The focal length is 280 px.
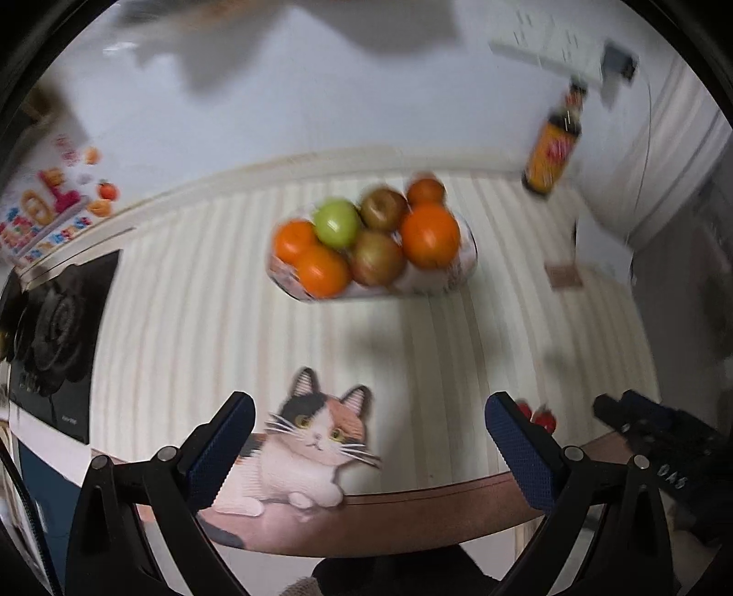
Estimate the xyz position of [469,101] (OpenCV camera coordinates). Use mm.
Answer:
(155, -323, 322)

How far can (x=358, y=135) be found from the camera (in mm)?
384

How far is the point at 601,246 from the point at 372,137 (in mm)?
434

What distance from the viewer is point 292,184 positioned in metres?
0.444

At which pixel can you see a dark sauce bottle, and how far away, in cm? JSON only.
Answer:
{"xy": [552, 146], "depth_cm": 32.4}

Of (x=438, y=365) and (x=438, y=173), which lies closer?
(x=438, y=365)

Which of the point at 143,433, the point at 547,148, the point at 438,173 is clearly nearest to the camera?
the point at 143,433

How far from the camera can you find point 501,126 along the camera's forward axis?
361 millimetres

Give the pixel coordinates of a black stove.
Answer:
(55, 339)

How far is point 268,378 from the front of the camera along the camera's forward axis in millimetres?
312

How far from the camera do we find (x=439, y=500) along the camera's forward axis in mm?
250

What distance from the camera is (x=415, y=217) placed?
12.16 inches

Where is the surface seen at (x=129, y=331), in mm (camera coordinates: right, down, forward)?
(-394, 33, 339)

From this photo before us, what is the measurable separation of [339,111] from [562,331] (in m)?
0.451

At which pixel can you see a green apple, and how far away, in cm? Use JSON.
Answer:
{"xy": [337, 222], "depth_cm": 29.0}

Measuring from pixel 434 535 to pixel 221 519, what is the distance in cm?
25.2

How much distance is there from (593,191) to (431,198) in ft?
1.459

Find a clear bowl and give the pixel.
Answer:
[463,263]

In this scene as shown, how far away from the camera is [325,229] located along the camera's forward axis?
292 millimetres

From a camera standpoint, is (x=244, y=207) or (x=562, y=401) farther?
(x=244, y=207)

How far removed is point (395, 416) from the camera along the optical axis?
29.2 cm
